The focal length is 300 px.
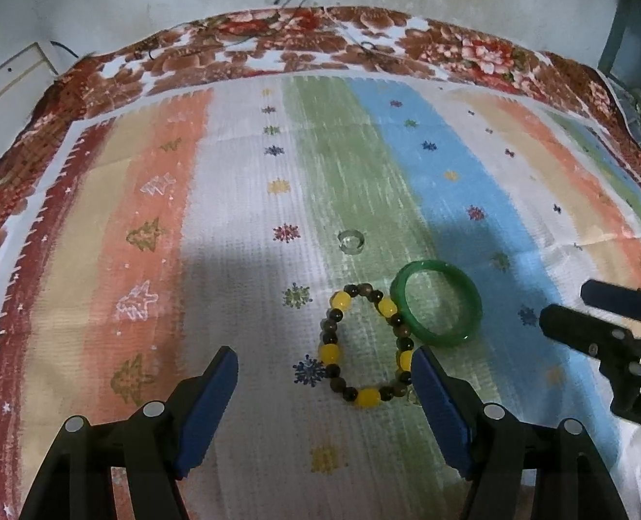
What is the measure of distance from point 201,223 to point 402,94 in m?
0.39

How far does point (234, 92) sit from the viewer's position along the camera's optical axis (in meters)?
0.42

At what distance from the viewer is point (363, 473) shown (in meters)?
0.14

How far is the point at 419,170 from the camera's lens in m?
0.31

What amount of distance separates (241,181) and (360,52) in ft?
1.68

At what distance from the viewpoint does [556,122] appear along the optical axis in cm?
49.0

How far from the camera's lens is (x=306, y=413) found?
0.17m

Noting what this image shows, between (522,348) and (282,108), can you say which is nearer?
(522,348)

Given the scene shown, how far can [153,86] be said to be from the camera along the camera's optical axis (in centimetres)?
46.2

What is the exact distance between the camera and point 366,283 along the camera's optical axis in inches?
8.70

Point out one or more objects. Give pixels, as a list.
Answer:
- bead bracelet (363, 345)

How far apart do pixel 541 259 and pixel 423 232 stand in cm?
13.6

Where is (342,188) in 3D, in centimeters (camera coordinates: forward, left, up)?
(28.8, -2.1, 7.0)

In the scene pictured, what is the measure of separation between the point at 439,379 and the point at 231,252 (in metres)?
0.19

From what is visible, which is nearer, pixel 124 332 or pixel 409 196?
pixel 124 332

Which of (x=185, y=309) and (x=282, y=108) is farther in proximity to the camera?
(x=282, y=108)

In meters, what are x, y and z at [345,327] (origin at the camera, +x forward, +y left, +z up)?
(0.205, -0.017, -0.047)

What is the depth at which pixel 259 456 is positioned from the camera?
5.85 inches
